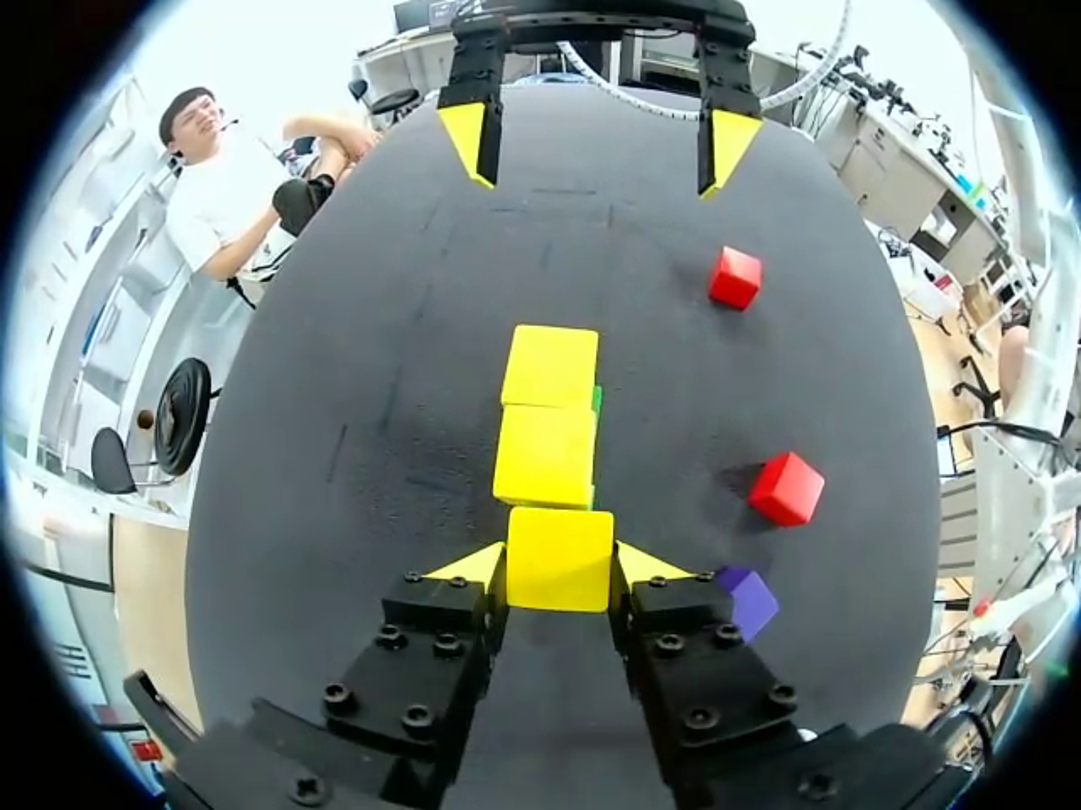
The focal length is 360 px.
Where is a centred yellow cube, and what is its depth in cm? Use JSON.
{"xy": [558, 547], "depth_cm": 10.0}
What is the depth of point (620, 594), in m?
0.087
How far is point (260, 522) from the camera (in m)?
0.188
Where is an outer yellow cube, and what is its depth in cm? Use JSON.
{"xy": [546, 442], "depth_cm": 11.3}
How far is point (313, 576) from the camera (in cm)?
17.7
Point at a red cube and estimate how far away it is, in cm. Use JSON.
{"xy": [737, 274], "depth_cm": 20.6}
